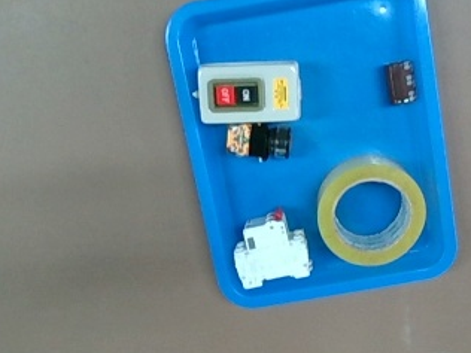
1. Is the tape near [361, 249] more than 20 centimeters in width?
No.
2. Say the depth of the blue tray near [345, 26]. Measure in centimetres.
60.3 centimeters.
